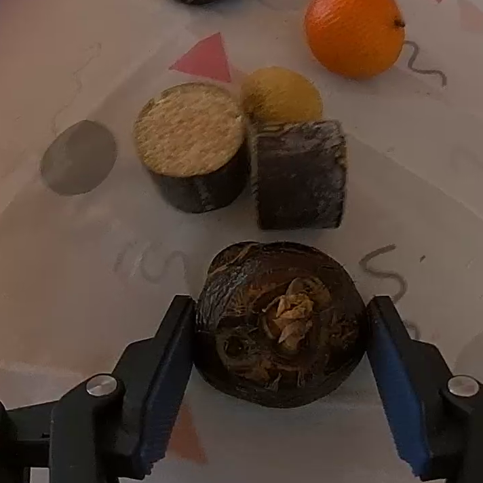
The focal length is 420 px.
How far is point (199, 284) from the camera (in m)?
0.127
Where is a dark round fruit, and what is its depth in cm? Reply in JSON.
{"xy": [280, 315], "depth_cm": 9.8}
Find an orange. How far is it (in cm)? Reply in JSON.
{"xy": [355, 31], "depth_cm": 13.6}
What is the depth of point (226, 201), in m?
0.134
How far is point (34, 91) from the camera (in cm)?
15.3
